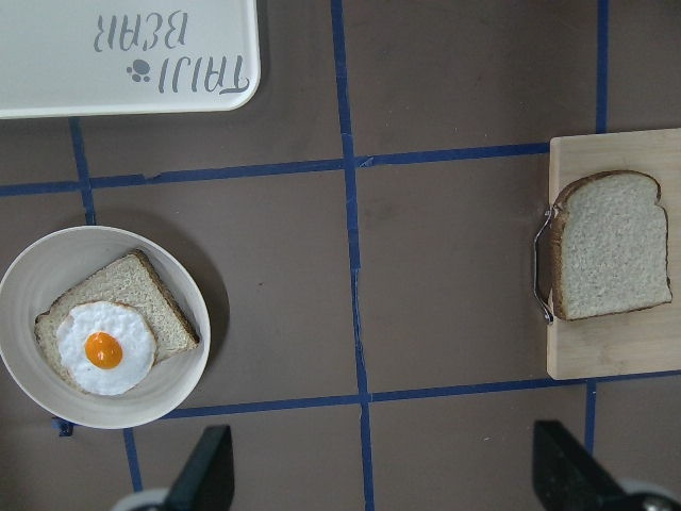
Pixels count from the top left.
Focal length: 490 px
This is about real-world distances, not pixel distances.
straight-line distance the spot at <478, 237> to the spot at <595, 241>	10.4 centimeters.
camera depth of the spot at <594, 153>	45.0 centimeters.
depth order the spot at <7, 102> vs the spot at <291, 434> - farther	The spot at <291, 434>.
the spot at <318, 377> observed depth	50.0 centimeters.
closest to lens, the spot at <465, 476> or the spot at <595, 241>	The spot at <595, 241>.
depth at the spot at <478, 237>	47.7 centimeters.
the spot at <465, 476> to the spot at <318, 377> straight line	19.6 centimeters.
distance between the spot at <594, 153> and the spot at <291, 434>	40.5 centimeters.
